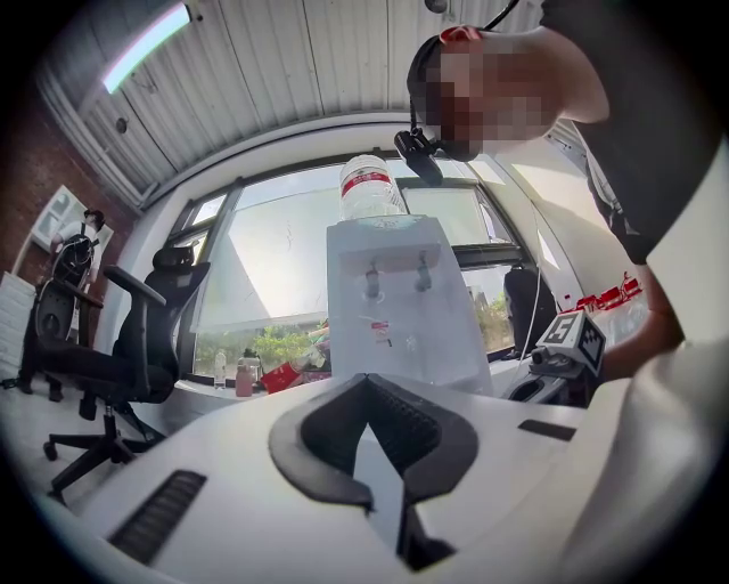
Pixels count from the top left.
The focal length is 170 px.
depth of the bottle at <370, 188>
(in cm)
=> 53
depth of the dispenser at <399, 309>
(in cm)
=> 35
depth of the spot at pixel <449, 368>
(in cm)
=> 29
depth of the spot at pixel <500, 351>
(in cm)
=> 77
depth of the spot at pixel <440, 285>
(in cm)
=> 36
